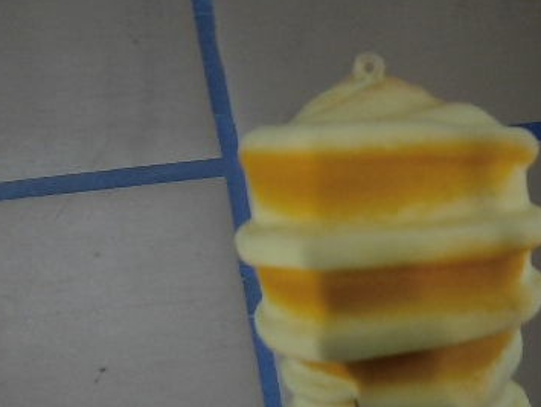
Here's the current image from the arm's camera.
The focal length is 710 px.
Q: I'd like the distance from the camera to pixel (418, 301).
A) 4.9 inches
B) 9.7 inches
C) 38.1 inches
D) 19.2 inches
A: A
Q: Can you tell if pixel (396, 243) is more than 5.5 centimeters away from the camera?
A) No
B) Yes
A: B
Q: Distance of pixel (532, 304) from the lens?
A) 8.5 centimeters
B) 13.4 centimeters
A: B
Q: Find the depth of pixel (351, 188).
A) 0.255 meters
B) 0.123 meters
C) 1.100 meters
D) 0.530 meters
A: B
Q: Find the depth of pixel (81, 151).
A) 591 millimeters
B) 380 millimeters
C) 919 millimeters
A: B
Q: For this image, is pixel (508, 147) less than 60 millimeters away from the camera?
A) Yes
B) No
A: B
